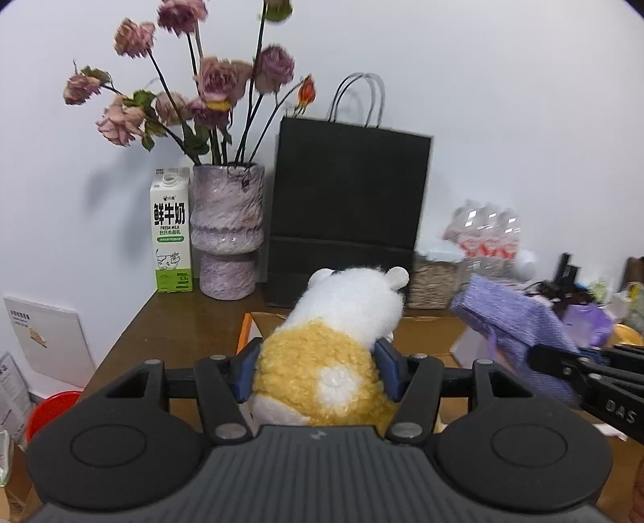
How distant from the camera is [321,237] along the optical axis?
1.662 feet

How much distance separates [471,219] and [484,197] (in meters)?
0.082

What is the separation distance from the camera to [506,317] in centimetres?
17.4

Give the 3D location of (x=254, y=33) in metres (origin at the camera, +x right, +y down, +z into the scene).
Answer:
(-0.128, -0.462, 0.447)

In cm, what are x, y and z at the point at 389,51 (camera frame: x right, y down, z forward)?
(14.0, -43.9, 47.8)

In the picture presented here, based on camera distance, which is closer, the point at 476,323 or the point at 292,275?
the point at 476,323

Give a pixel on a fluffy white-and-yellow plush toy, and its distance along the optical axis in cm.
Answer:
(338, 342), 12.8 cm

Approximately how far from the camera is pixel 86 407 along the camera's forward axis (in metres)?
0.054

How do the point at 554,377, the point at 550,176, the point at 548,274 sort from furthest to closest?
1. the point at 548,274
2. the point at 550,176
3. the point at 554,377

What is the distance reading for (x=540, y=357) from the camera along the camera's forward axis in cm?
15.5

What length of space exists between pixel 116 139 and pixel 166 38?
1.089ft

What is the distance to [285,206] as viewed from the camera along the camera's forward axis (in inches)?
19.03

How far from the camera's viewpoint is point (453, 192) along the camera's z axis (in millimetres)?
601

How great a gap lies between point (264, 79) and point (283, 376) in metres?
0.385

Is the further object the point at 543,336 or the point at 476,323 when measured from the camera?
the point at 476,323

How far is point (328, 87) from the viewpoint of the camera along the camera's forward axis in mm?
505

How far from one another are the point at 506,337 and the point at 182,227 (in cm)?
51.1

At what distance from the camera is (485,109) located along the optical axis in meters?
0.528
